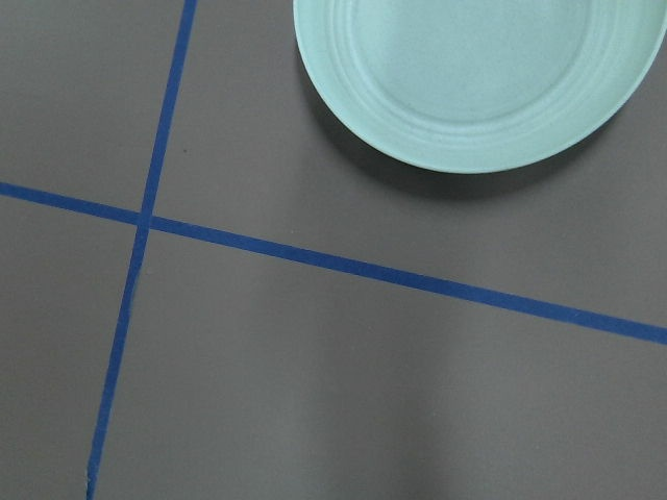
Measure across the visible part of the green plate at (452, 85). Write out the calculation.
Actual span ≈ 19.3 cm
Edges: (315, 86), (637, 86)
Span in the image = 637 − 315 = 322 px
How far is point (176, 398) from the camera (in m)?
0.36
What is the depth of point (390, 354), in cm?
33.5
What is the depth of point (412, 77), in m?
0.33
